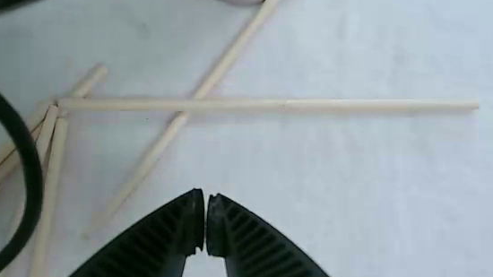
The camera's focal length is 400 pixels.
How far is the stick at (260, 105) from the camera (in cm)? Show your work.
Actual size ≈ 20.0 cm
Edges: (59, 105), (478, 105)
Apparent size = 478 − 59 = 419 px
Depth = focal length × actual size ÷ apparent size = 400 × 20.0 ÷ 419 = 19.1 cm
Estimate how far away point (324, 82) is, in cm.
19.6
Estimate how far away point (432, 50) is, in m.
0.199
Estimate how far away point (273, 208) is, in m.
0.186
